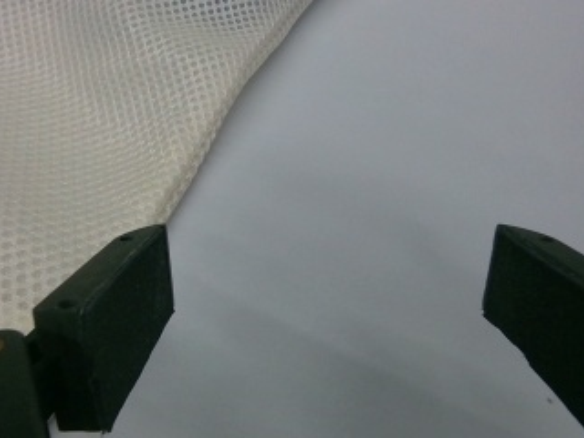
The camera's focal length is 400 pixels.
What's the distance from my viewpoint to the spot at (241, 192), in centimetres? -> It's about 15 centimetres away.
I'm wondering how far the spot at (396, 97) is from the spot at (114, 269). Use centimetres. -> Around 17 centimetres.
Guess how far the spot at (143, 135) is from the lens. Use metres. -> I'd estimate 0.15 metres.
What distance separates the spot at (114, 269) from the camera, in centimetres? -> Somewhere near 7 centimetres.
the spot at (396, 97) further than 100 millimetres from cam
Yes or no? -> yes
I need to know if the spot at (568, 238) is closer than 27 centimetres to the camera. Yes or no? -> yes
